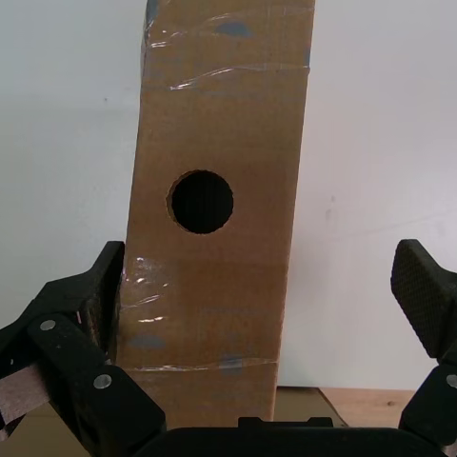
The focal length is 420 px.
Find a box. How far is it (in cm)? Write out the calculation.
Pixel: (227, 47)
Opposite edges: (130, 203), (292, 218)
Apparent size = √((292 - 130)² + (218 - 203)²) = 163 px
True size ≈ 5.4 cm
Depth = focal length × true size / apparent size = 420 × 5.4 / 163 = 13.9 cm
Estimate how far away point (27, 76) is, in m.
0.346
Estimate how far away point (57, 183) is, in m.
0.348
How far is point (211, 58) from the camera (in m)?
0.138
